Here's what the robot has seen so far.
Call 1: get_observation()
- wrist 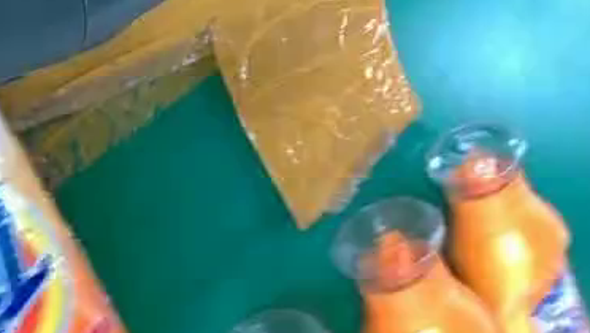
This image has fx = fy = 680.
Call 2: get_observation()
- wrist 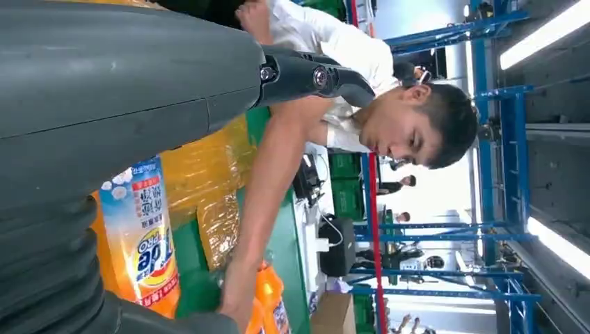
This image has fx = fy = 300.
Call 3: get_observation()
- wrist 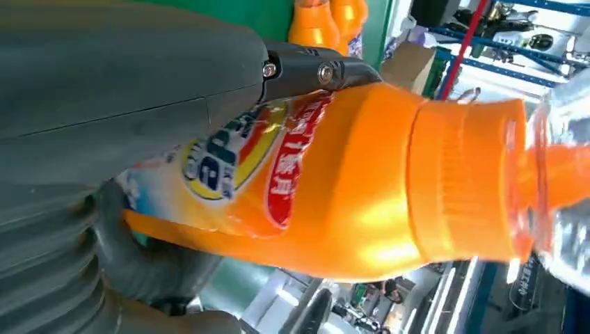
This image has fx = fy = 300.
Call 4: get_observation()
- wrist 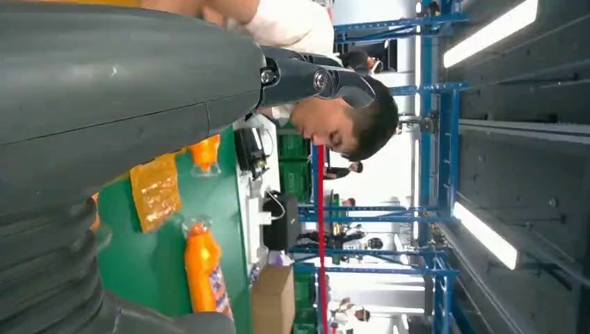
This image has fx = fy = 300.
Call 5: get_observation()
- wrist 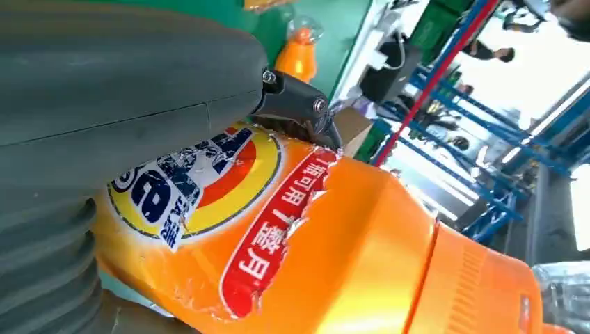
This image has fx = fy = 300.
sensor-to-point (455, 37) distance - 199.5 centimetres
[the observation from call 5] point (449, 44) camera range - 205.8 centimetres
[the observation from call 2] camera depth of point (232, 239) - 57.3 centimetres
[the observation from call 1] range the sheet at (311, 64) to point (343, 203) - 8.1 centimetres
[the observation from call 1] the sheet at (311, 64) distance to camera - 35.0 centimetres
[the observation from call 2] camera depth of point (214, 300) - 51.5 centimetres
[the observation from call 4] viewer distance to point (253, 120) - 102.6 centimetres
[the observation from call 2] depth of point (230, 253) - 56.0 centimetres
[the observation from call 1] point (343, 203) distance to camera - 37.9 centimetres
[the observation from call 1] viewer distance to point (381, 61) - 38.0 centimetres
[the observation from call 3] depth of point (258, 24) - 38.5 centimetres
